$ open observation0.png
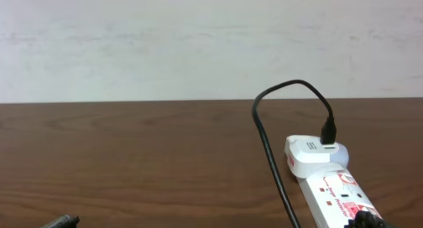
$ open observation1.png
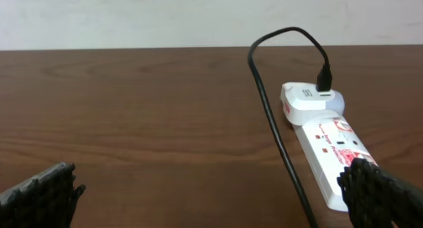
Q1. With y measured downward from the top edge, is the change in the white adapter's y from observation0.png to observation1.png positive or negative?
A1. Negative.

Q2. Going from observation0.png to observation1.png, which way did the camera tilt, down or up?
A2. Down.

